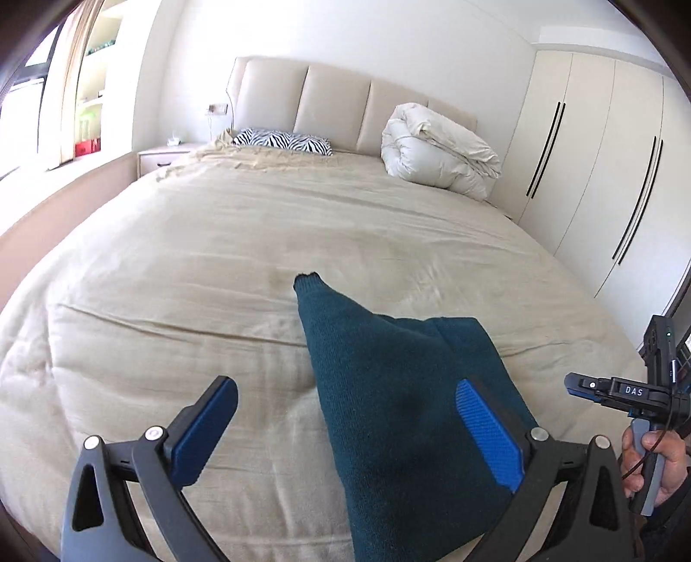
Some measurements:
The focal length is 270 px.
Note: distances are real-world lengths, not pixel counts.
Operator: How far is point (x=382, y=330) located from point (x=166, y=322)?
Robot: They're about 24cm apart.
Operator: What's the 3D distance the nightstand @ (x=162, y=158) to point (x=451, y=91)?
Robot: I'd say 232cm.
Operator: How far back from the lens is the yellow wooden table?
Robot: I'd need a view that shows the yellow wooden table, and this one doesn't.
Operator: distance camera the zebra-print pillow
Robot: The camera is 137cm from the zebra-print pillow.
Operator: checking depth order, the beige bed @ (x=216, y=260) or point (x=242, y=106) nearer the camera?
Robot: Closer: the beige bed @ (x=216, y=260)
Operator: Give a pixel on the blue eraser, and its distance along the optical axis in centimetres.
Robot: I don't see the blue eraser anywhere in the frame.
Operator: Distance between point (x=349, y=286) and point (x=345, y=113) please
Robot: Around 173cm, point to point.
